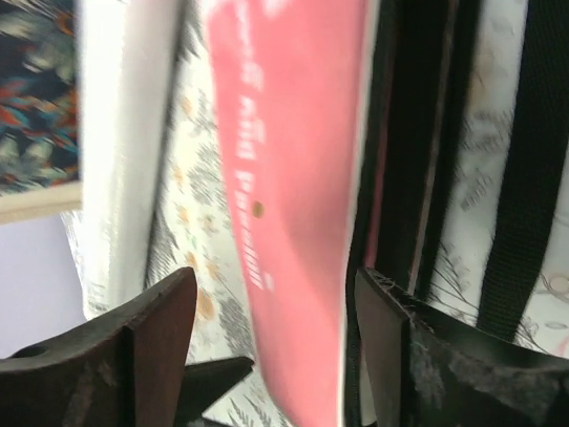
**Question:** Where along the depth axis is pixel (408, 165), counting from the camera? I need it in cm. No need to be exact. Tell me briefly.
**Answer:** The camera sees pixel (408, 165) at a depth of 17 centimetres.

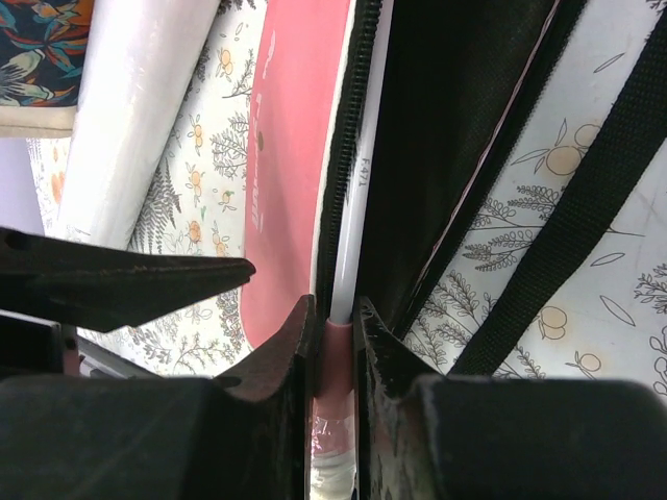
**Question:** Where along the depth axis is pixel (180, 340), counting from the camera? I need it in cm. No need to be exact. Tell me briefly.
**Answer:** The camera sees pixel (180, 340) at a depth of 39 centimetres.

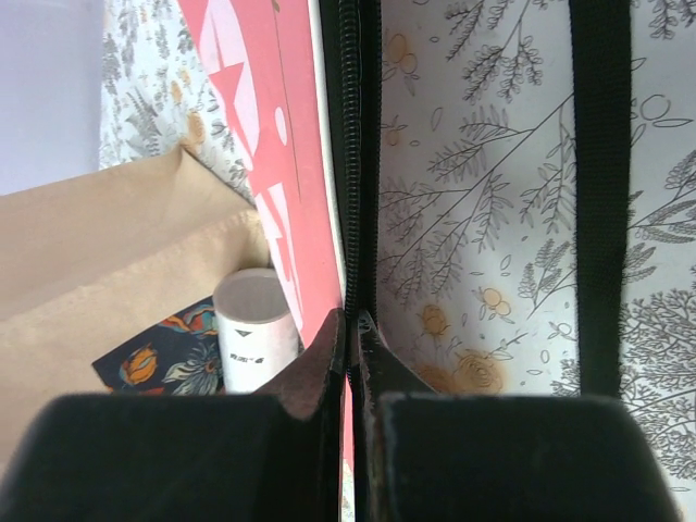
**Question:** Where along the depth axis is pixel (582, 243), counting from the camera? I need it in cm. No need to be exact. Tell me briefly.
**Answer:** The camera sees pixel (582, 243) at a depth of 17 centimetres.

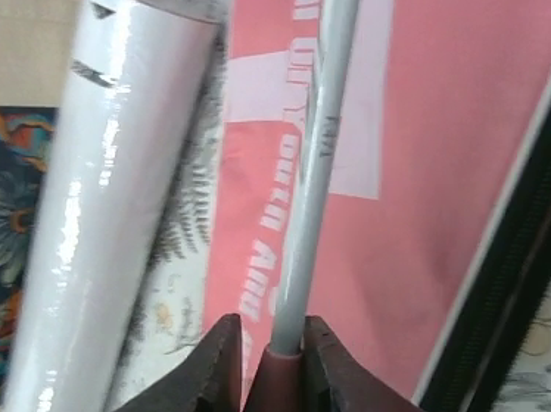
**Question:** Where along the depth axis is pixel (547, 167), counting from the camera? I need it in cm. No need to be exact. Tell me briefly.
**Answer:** The camera sees pixel (547, 167) at a depth of 16 centimetres.

